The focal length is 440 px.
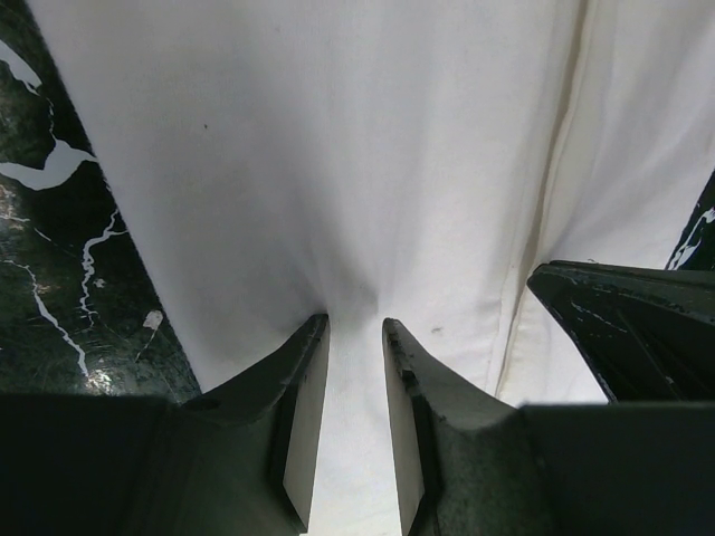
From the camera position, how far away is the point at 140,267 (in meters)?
0.11

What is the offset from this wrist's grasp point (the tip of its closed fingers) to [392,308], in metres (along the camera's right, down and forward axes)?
(0.014, -0.006, 0.011)

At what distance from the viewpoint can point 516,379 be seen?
8.63 inches

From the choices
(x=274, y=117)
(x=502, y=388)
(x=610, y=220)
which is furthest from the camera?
(x=502, y=388)

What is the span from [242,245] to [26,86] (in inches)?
2.21

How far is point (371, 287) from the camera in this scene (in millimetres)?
149

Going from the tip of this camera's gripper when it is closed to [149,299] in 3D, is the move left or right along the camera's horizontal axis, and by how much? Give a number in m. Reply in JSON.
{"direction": "left", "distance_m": 0.055}

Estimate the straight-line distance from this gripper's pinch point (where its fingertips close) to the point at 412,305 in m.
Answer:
0.03

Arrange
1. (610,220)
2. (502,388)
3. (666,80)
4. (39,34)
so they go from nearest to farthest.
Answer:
1. (39,34)
2. (666,80)
3. (610,220)
4. (502,388)

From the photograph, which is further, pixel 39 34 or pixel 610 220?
pixel 610 220

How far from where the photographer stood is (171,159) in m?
0.10

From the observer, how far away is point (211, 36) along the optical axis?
90mm

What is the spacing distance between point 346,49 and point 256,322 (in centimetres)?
8.1

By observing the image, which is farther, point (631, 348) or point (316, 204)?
point (631, 348)

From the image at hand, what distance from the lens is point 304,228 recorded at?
125 mm

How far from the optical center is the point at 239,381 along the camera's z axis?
3.45 inches

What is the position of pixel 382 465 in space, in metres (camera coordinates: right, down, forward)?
(0.012, 0.098, 0.219)

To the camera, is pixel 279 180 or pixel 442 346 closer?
pixel 279 180

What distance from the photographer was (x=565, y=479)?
3.1 centimetres

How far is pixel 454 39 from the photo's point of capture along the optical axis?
11.5 centimetres

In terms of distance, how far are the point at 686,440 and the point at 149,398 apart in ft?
0.14

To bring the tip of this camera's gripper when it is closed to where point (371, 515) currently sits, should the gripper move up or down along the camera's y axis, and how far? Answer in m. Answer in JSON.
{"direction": "down", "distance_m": 0.120}

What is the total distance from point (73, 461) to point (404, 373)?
0.228 ft

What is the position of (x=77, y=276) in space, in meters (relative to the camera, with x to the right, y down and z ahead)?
(-0.069, 0.001, 0.106)

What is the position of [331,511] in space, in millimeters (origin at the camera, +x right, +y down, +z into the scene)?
(-15, 125, 226)

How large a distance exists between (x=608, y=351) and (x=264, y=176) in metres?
0.14

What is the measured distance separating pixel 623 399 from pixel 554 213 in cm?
7.2
